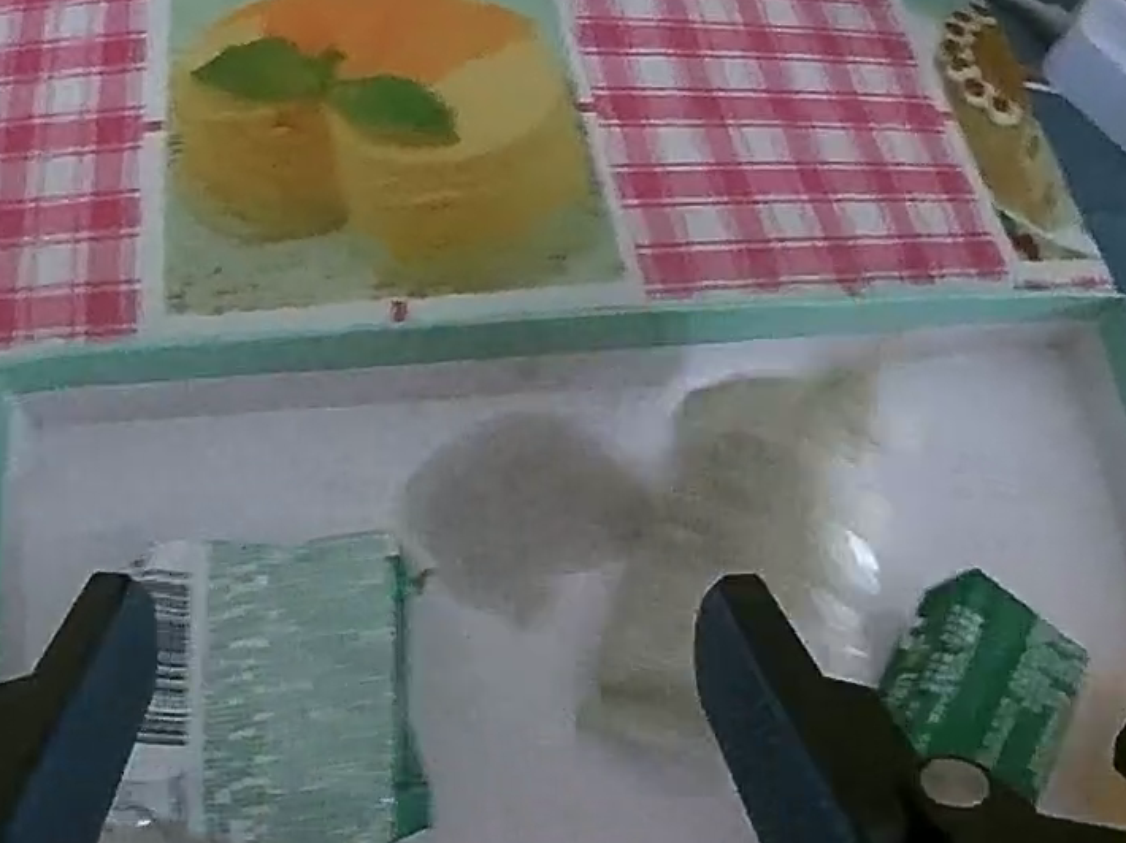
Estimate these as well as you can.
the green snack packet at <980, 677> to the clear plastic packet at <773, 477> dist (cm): 6.6
